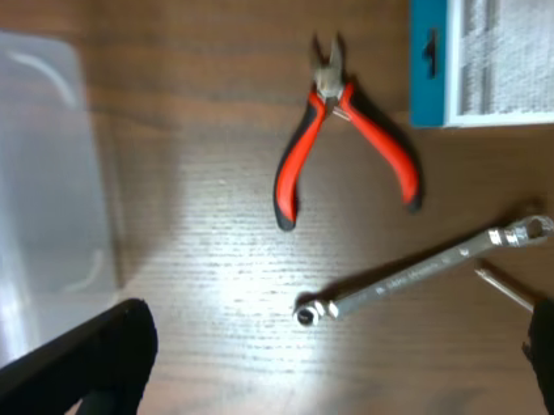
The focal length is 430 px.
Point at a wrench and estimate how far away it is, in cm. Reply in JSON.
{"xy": [525, 232], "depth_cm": 25.3}
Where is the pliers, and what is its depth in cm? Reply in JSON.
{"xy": [333, 94], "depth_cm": 22.8}
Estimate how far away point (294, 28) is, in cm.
22.0
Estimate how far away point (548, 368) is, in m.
0.09
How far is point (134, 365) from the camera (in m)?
0.09
